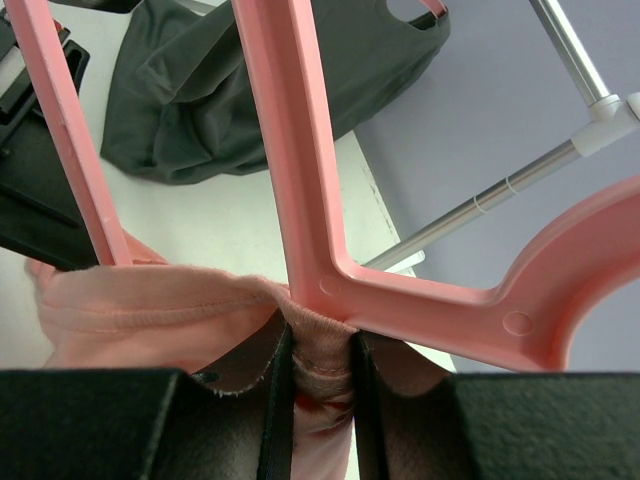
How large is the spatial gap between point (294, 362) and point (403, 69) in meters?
0.613

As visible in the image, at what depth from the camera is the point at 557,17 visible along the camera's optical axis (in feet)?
1.179

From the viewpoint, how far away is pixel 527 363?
0.081m

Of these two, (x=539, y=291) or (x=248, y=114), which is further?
(x=248, y=114)

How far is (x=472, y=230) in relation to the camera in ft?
2.240

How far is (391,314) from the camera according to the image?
0.094 meters

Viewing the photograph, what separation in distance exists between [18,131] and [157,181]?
32.9 centimetres

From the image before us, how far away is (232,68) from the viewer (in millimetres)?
404

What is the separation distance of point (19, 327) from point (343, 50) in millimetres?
458

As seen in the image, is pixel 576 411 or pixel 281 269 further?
pixel 281 269

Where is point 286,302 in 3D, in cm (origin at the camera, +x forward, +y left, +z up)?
(11.1, 1.2, -1.6)

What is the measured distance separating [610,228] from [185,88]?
43.4 cm

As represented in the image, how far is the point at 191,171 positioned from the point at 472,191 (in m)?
0.454

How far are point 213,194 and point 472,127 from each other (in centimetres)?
43.4

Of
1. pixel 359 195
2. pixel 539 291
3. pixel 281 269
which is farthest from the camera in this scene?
pixel 359 195

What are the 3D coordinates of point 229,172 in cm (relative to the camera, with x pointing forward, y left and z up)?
(57.0, 14.3, 10.7)

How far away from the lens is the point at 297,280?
0.355 feet

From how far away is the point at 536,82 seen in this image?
1.882 feet

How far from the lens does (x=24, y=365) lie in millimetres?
355

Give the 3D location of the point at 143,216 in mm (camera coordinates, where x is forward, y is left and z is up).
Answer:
(471, 222, 36)

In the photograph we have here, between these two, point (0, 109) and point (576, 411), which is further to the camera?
point (0, 109)

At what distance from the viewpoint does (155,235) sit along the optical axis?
0.471 m

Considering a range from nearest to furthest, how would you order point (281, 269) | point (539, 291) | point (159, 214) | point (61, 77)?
point (539, 291) → point (61, 77) → point (159, 214) → point (281, 269)
